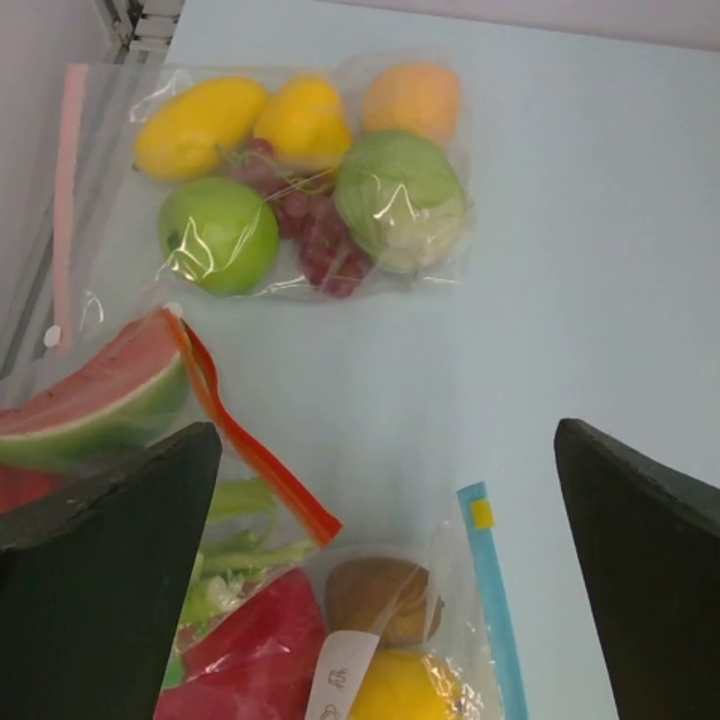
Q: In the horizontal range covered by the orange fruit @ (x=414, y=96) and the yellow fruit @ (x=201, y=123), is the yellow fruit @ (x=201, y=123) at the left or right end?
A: left
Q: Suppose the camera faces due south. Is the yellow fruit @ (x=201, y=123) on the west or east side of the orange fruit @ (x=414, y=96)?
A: east
